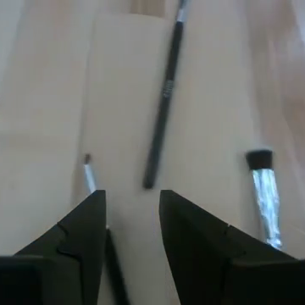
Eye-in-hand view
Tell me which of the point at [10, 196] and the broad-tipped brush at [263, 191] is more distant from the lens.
The broad-tipped brush at [263, 191].
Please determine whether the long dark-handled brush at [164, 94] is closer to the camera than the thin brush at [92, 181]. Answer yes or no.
No.
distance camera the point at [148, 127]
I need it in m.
0.140 m.
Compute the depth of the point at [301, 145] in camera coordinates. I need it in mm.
156 mm.
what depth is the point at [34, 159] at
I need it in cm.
12.0 cm.
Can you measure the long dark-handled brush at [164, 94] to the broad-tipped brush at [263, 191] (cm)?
6.8 cm.
